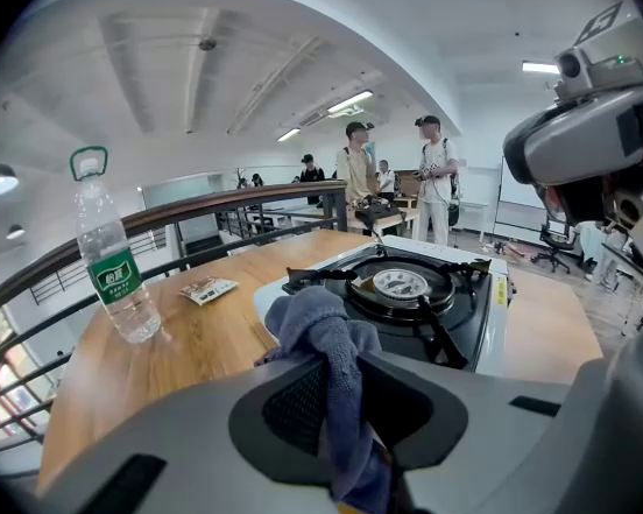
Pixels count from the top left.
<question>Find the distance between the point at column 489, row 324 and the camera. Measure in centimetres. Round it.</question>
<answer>11 cm.</answer>
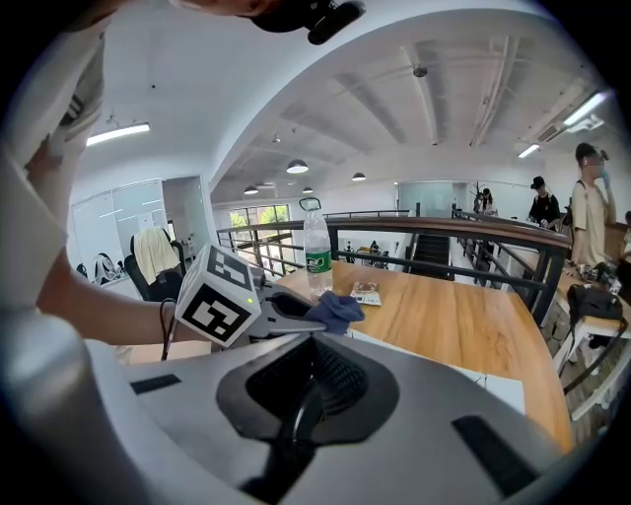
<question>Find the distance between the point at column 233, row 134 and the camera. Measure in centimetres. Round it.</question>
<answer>154 cm.</answer>
